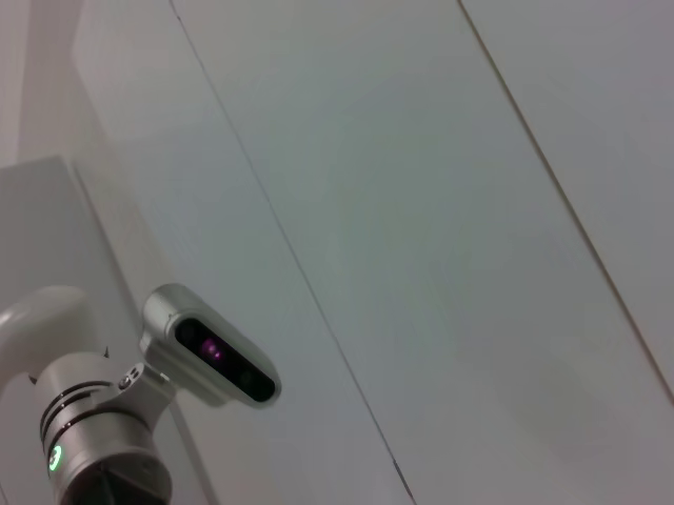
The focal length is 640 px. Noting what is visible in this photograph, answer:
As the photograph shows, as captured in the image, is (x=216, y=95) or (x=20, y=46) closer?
(x=216, y=95)

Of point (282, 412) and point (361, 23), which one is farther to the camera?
point (282, 412)

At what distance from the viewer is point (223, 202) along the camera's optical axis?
887mm

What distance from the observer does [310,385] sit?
2.807 ft

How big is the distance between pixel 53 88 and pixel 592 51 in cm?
145.1

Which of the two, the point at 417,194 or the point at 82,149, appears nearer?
the point at 417,194

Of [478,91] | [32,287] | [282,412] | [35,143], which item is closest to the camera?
[478,91]

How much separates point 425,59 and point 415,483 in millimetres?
470

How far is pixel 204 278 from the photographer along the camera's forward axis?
3.304ft

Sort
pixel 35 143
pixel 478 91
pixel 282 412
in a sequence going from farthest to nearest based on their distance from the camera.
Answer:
1. pixel 35 143
2. pixel 282 412
3. pixel 478 91

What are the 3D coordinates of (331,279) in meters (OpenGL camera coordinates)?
(-0.015, -0.028, -0.741)

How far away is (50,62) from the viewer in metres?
1.509

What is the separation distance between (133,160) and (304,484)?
0.601 meters

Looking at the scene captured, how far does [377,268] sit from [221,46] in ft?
1.114

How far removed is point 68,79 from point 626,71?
1.328 m

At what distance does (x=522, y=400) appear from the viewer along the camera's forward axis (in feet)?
1.833

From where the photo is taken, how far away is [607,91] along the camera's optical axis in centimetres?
42.0

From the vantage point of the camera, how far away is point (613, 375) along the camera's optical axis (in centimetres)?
47.8

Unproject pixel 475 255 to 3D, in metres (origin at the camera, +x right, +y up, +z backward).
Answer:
(0.114, 0.000, -0.551)

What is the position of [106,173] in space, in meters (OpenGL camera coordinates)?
(-0.525, 0.183, -1.423)

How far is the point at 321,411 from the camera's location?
0.854 metres

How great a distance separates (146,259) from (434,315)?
3.034 ft

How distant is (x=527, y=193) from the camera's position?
0.490 metres
